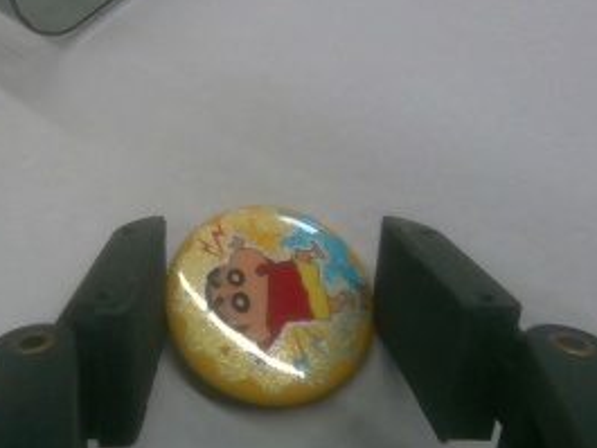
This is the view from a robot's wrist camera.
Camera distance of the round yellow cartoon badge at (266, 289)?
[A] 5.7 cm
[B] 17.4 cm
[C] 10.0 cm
[C]
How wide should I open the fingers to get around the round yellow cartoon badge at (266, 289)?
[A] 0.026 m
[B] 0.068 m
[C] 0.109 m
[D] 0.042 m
[D]
